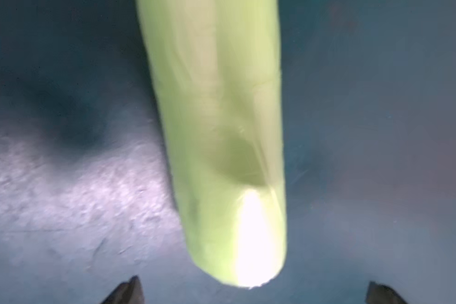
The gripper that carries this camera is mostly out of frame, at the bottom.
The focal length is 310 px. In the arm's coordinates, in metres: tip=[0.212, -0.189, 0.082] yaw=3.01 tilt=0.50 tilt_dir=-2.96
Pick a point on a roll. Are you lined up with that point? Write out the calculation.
Roll: pixel (209, 75)
Where the gripper would land: (221, 245)
Error right in the picture ≈ 0.000 m
Error up in the picture ≈ 0.061 m
Picture right, in the arm's axes = (cos(yaw), sin(yaw)) = (cos(3.01), sin(3.01)) = (-0.991, 0.131)
Picture up, in the arm's axes = (-sin(yaw), cos(yaw)) = (-0.131, -0.991)
Move = error right × picture right + error up × picture up = 0.000 × (-0.991, 0.131) + 0.061 × (-0.131, -0.991) = (-0.008, -0.060) m
Target = tip + move = (0.212, -0.189) + (-0.008, -0.060) = (0.204, -0.249) m
Distance to move = √((-0.008)² + (-0.060)²) = 0.061 m
Lined up (within 0.02 m)? 0.061 ≥ 0.02, so no
